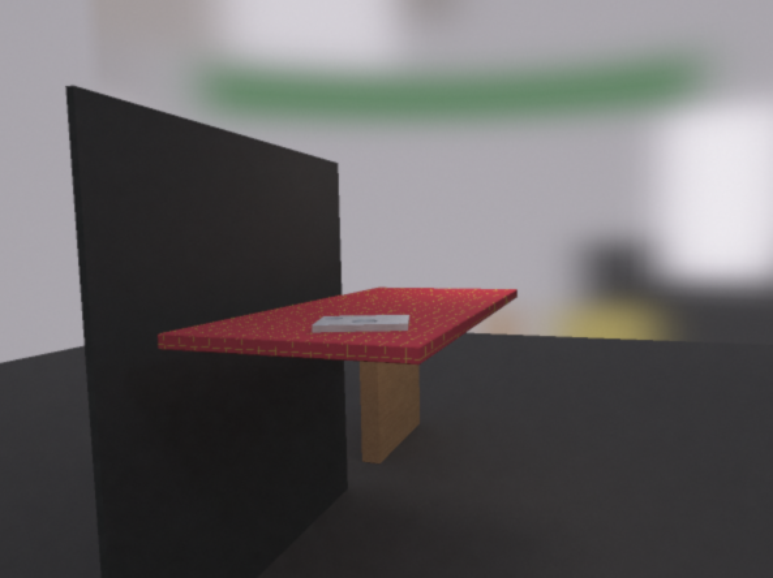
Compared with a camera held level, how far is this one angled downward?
5°

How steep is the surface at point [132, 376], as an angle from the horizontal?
90°

